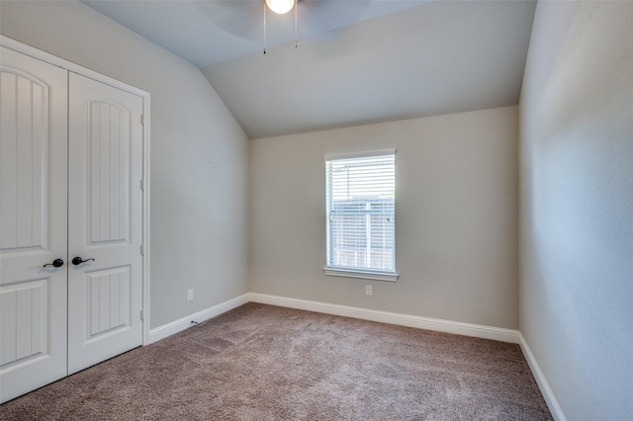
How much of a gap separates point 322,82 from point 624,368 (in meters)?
3.07

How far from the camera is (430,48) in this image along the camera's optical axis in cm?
260

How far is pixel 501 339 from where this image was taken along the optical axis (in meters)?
2.85

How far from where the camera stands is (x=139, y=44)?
2.73 metres

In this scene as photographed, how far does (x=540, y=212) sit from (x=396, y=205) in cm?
140

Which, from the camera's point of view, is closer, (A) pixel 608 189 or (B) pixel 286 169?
(A) pixel 608 189

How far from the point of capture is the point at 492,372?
7.55 ft

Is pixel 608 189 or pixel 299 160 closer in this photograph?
pixel 608 189

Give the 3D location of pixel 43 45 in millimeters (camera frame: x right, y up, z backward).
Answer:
(-2016, 1214, -2115)

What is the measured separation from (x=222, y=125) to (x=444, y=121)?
2.67m

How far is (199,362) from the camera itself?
248 cm

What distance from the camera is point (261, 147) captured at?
4.12 metres

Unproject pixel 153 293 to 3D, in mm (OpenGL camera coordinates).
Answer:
(-1627, -826, -2869)

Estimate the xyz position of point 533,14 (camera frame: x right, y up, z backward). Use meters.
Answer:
(1.66, 1.50, -2.19)

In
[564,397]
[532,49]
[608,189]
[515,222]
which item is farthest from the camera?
[515,222]

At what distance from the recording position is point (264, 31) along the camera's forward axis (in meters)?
2.66

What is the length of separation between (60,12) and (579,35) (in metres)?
3.42

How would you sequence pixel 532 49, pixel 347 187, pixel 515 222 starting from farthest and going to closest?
pixel 347 187
pixel 515 222
pixel 532 49

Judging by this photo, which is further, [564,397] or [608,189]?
[564,397]

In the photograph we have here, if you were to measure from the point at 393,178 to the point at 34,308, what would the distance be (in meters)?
3.39

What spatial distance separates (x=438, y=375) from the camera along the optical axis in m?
2.29

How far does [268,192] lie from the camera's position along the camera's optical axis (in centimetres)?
408

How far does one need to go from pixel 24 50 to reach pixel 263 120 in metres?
2.24
